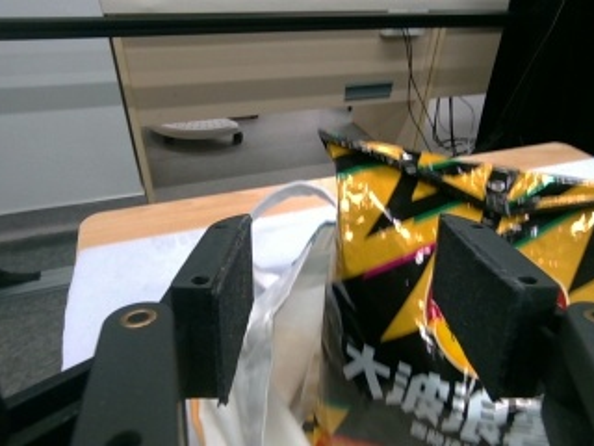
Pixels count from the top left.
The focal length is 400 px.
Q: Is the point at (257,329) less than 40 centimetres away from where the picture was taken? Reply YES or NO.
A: YES
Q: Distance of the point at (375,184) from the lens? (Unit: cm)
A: From the viewpoint of this photo, the point at (375,184) is 17.7 centimetres away.
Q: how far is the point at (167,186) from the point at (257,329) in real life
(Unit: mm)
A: The segment joining the point at (257,329) and the point at (167,186) has a length of 1563 millimetres.
